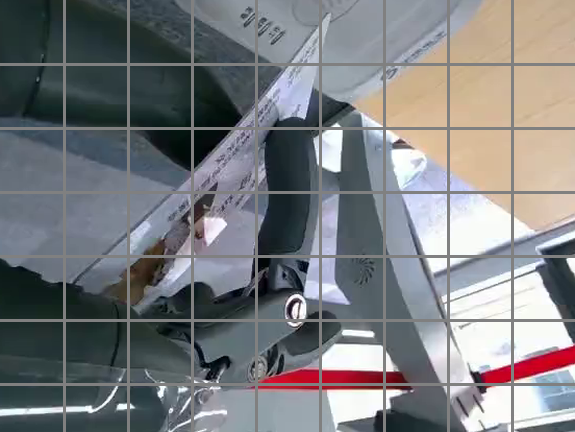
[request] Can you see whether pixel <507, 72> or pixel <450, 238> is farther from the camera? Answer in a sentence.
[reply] It would be pixel <450, 238>.
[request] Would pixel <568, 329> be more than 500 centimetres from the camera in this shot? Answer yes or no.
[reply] No
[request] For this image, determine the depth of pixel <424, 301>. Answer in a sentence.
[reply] It's roughly 134 centimetres from the lens.
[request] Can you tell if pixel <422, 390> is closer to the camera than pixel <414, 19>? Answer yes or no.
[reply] No
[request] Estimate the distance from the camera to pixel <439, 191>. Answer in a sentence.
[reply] I'd say 222 centimetres.
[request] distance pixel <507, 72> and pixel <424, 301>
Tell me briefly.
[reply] Around 112 centimetres, point to point.
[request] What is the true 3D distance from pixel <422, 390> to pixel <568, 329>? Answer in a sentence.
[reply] It comes to 251 centimetres.
